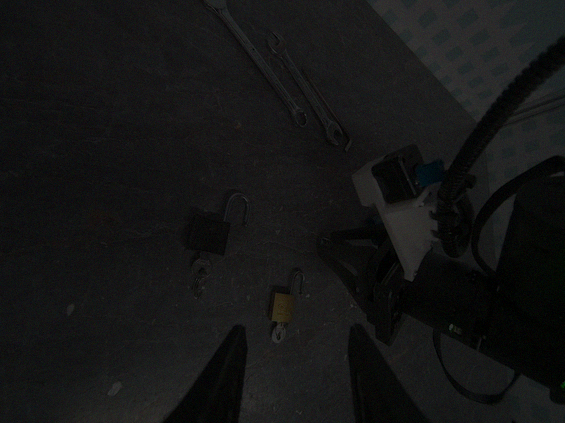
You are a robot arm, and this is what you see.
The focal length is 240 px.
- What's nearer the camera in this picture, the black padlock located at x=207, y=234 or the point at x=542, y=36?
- The black padlock located at x=207, y=234.
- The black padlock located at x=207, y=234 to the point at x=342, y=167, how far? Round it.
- 0.20 m.
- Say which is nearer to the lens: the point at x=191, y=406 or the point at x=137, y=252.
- The point at x=191, y=406.
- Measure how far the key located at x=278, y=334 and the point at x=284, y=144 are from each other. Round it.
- 0.19 m.
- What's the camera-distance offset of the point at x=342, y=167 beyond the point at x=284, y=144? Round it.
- 0.05 m.
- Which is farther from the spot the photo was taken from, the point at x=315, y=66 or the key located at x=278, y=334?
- The point at x=315, y=66.
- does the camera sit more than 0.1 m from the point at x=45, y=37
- Yes.
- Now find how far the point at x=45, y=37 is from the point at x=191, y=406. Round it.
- 0.25 m.
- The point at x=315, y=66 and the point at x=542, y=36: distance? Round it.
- 0.54 m.
